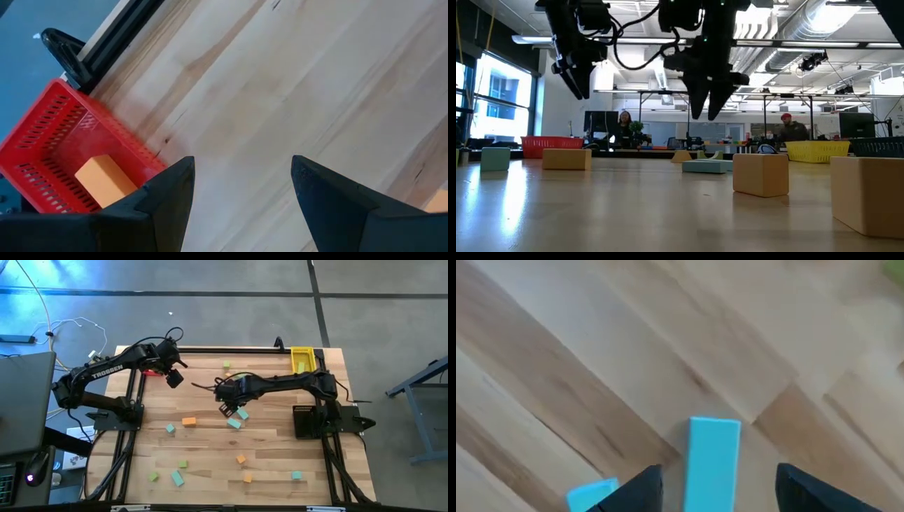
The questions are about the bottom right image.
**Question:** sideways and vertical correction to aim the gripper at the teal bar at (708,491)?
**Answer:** To point right at the teal bar at (708,491), I need to shift 0.001 meters to the left and 0.051 meters down.

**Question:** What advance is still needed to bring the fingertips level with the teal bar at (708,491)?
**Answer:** Only counting the approach direction, the teal bar at (708,491) is forward of the fingertip plane by 0.069 meters.

